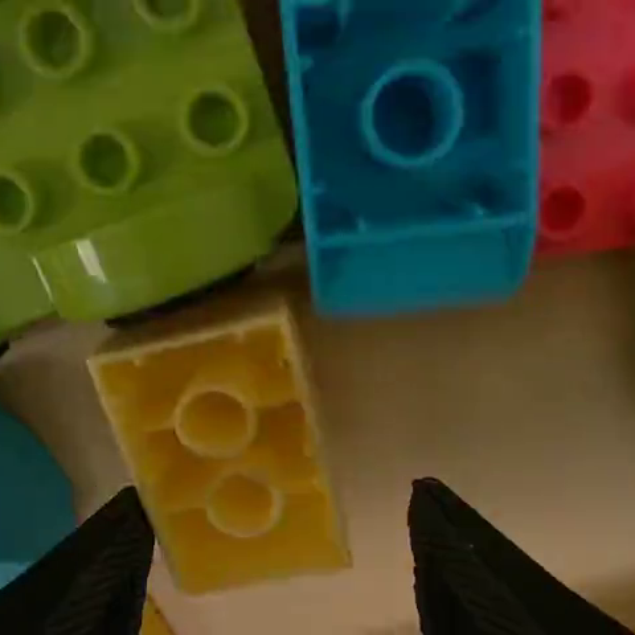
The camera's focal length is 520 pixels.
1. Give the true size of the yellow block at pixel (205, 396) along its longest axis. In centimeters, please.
roughly 4.9 cm
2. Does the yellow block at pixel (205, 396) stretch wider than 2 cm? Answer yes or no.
yes
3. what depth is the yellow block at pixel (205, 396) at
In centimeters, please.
roughly 8.6 cm
